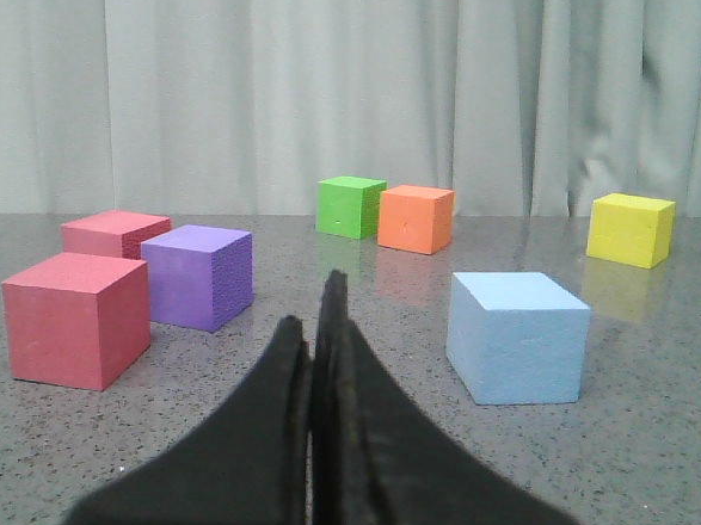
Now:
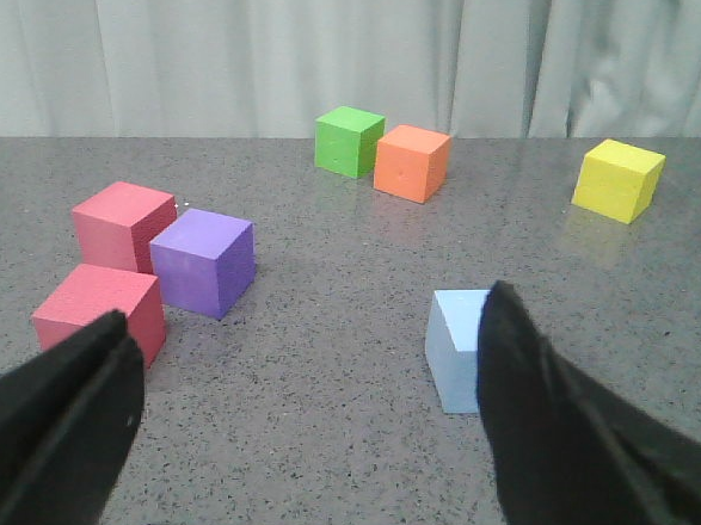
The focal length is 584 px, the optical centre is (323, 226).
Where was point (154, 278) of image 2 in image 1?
[142, 262]
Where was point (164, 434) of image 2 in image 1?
[140, 421]
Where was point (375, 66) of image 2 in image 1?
[375, 143]
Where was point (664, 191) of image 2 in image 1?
[680, 248]
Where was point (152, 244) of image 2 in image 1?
[143, 244]
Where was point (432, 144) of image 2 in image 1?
[436, 194]
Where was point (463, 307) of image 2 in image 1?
[489, 284]
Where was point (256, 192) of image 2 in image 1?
[255, 248]
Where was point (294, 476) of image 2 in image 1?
hidden
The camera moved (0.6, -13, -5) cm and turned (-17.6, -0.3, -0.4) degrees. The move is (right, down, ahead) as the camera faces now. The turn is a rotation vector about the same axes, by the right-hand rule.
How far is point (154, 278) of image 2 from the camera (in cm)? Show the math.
Match in image 1: (142, 262)
Lens distortion: small
Corrected for the turn = (142, 262) rotated by (17.6, 0.3, 0.4) degrees = (141, 78)
Parallax in y = 78 - 278 = -200 px
Pixels from centre = 78 - 226 = -148 px
Depth = (focal length * move down - pixels from centre * move ahead) / parallax = (584 * (-13) - (-148) * (-5)) / (-200) = (-7592 - 740) / (-200) = -8332 / (-200) = 41.7 cm
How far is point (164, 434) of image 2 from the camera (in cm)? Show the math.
Match in image 1: (140, 421)
Lens distortion: small
Corrected for the turn = (140, 421) rotated by (17.6, 0.3, 0.4) degrees = (152, 233)
Parallax in y = 233 - 434 = -201 px
Pixels from centre = 233 - 226 = 7 px
Depth = (focal length * move down - pixels from centre * move ahead) / parallax = (584 * (-13) - 7 * (-5)) / (-201) = (-7592 - (-35)) / (-201) = -7557 / (-201) = 37.6 cm
